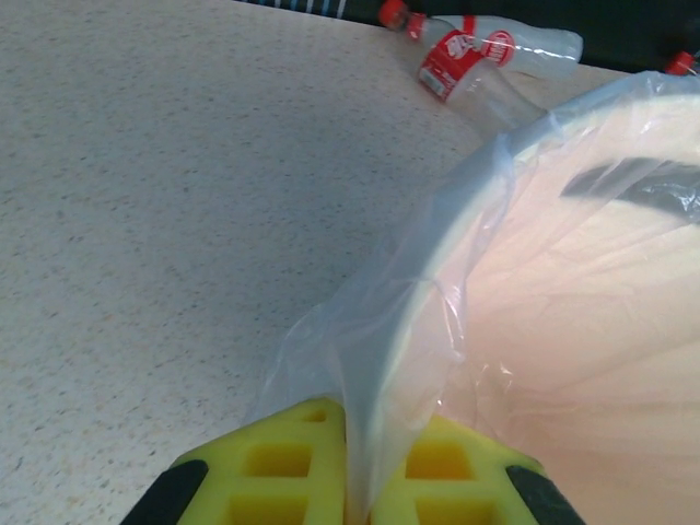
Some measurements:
From where the camera is, is the point at column 607, row 386 the more distant one compared to the point at column 661, row 267? (Y/N)
Y.
what's the real distance the point at column 194, row 261 to the point at column 377, row 104
Give it in cm. Number only.
26.4
Depth to the point at column 365, row 177, please. Give it in cm. Number only.
43.9
